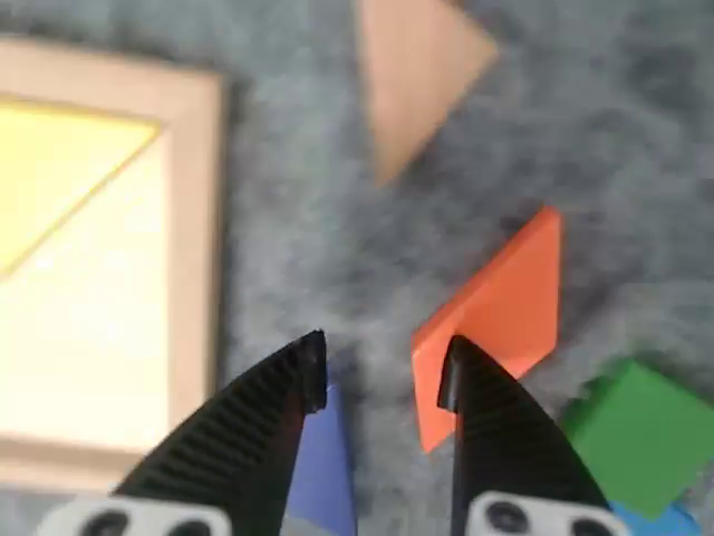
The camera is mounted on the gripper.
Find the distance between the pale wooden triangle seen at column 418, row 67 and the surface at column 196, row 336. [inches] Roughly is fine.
~3 in
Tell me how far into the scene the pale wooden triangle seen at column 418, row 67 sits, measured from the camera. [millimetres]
~94 mm
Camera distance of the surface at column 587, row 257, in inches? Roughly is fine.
~5 in
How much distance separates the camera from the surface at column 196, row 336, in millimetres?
~121 mm
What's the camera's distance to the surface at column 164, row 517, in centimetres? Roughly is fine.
~7 cm
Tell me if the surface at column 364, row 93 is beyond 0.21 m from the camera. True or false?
false
